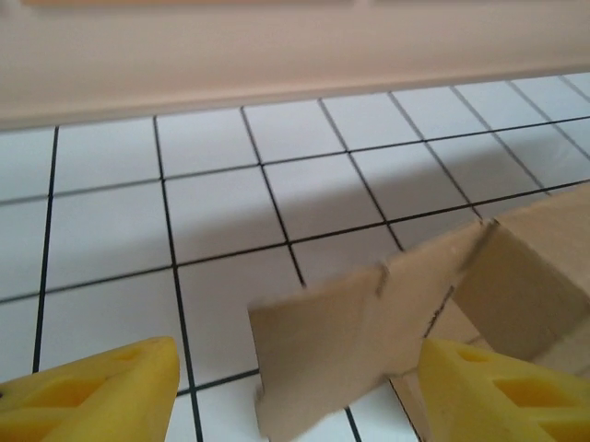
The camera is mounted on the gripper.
Prompt: what is distance of the spot at pixel 418,309 to the camera
Answer in inches. Just the number.
Response: 7.2

Prompt: How much farther away does the spot at pixel 530,17 sit than the spot at pixel 236,329 (inches)? Just the number.
Response: 8.9

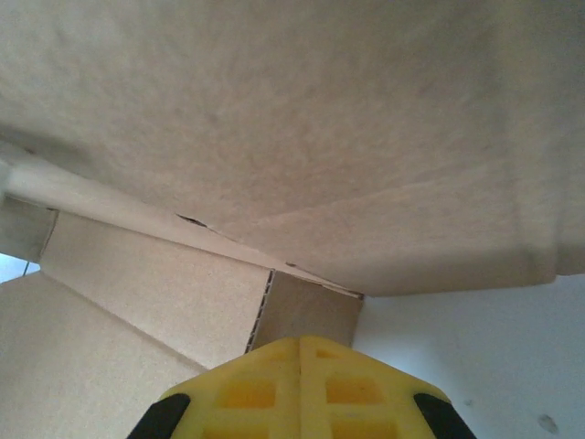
Prompt: what is distance of the spot at pixel 450,326 to the camera
Answer in inches. Just the number.
Response: 4.3

